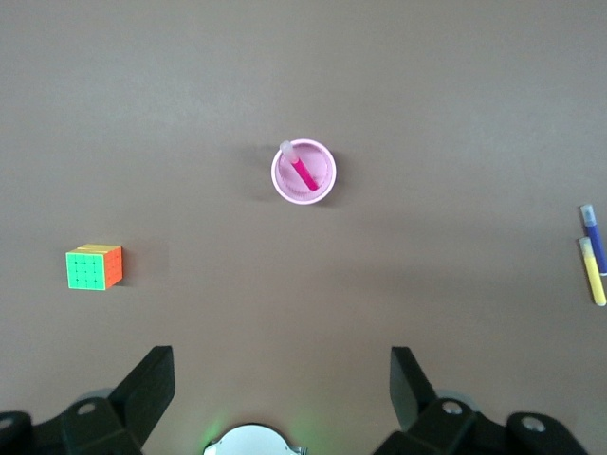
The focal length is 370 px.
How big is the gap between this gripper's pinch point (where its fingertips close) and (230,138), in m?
0.493

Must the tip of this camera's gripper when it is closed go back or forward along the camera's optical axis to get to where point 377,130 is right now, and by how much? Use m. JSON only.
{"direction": "forward", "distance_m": 0.429}

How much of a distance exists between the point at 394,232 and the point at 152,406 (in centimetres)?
54.1

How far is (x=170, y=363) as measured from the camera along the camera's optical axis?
14.9cm

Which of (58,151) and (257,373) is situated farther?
(257,373)

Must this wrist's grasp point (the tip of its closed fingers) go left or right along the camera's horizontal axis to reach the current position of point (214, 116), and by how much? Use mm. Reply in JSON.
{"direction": "left", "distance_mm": 136}

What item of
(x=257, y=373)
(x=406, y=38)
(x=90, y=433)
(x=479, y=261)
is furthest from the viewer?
(x=257, y=373)

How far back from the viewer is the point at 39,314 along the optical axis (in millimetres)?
657

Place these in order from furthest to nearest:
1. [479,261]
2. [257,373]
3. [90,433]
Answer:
[257,373] → [479,261] → [90,433]

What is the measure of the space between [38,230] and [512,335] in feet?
2.821

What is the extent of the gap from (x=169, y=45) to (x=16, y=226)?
1.316 feet

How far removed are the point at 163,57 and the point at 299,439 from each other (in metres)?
0.723

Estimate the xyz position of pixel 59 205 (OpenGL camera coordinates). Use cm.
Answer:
(-41.7, 4.4, -61.6)

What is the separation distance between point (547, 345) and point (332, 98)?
23.29 inches

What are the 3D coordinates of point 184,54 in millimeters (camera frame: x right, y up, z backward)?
(-189, 275, -568)

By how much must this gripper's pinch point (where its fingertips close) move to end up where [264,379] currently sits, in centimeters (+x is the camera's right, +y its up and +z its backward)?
(-6.8, -21.5, -52.1)

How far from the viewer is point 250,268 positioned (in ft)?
2.100

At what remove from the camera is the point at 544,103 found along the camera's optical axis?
58.5 cm

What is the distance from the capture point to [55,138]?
593 mm

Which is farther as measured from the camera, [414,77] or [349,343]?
[349,343]

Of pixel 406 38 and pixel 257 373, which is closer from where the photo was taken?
pixel 406 38

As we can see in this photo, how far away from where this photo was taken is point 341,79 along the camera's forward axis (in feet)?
1.890

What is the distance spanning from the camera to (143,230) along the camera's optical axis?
0.626 metres

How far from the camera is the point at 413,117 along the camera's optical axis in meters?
0.589

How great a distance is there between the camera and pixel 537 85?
22.79 inches

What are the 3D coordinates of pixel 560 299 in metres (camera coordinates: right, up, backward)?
(0.456, -0.121, -0.654)

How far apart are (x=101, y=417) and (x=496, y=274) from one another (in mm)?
671
